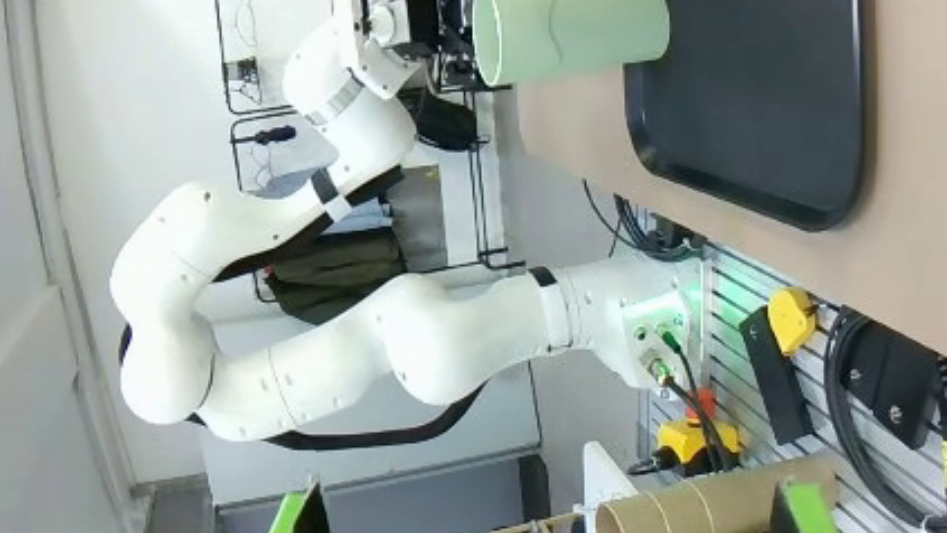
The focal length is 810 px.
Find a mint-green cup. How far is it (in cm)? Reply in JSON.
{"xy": [572, 30], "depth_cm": 64.1}
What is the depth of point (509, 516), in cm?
516.7
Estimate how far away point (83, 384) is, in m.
4.077
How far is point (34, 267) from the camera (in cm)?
365.7
